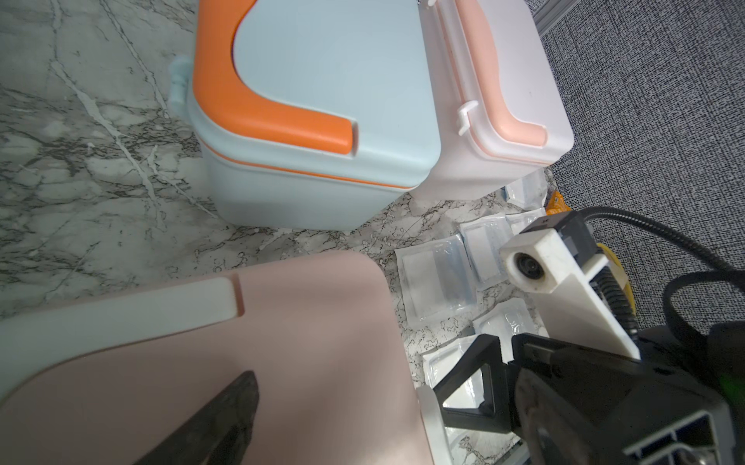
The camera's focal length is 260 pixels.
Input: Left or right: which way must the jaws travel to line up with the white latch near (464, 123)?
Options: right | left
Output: right
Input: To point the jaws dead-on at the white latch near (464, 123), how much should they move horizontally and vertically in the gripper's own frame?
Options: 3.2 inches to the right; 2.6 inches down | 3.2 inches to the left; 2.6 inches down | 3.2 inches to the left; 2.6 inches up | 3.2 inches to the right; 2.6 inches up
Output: 3.2 inches to the right; 2.6 inches up
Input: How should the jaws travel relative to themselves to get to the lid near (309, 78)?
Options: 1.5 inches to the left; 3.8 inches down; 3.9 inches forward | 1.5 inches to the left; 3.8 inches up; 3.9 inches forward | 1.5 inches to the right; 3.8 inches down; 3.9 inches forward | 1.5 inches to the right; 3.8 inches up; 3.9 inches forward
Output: 1.5 inches to the left; 3.8 inches up; 3.9 inches forward
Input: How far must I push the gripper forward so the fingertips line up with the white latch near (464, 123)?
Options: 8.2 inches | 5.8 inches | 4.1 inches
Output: 8.2 inches
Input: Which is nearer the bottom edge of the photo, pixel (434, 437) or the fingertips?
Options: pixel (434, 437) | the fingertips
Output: pixel (434, 437)
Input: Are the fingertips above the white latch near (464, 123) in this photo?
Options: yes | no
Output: no
